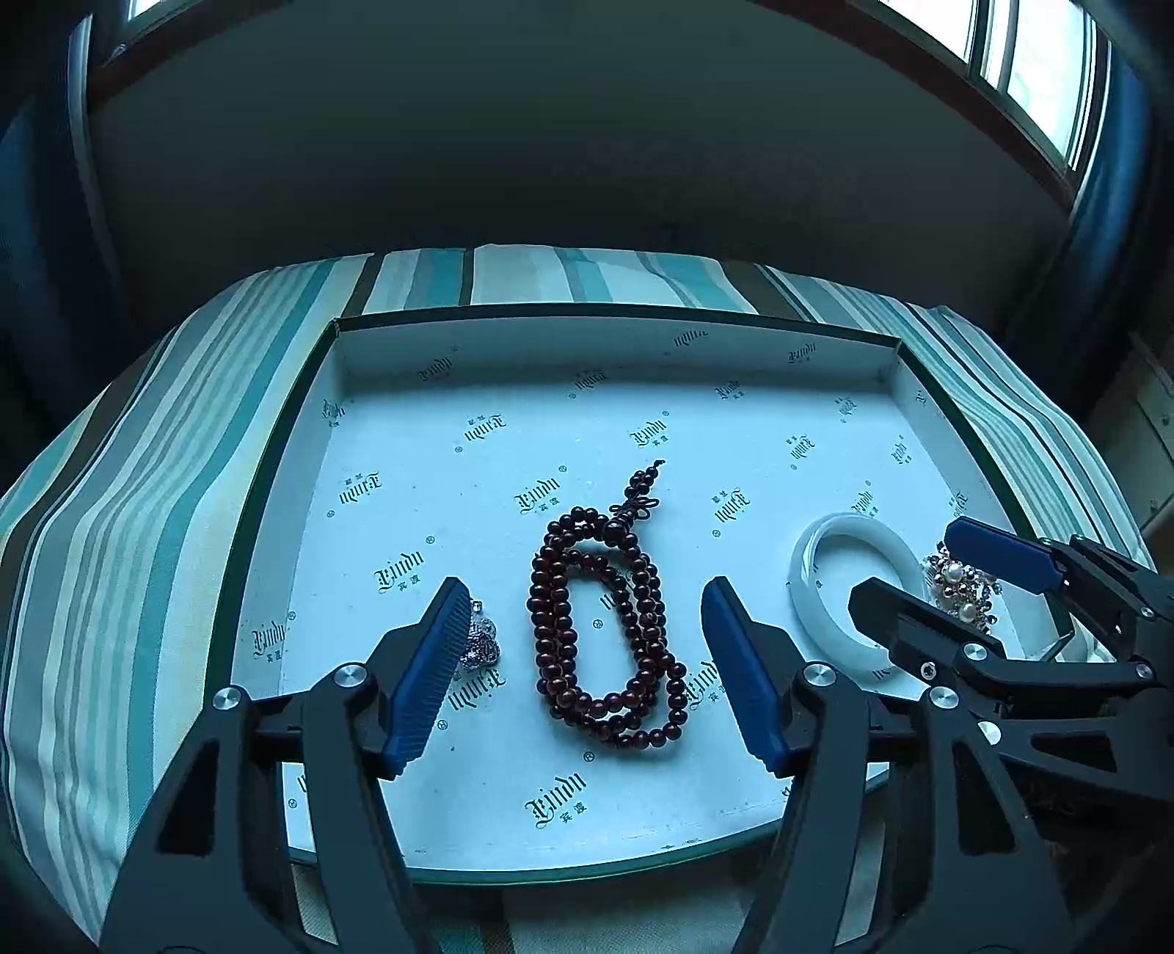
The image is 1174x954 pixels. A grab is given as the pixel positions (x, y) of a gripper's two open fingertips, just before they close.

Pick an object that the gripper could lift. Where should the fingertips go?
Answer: [[511, 696], [678, 514]]

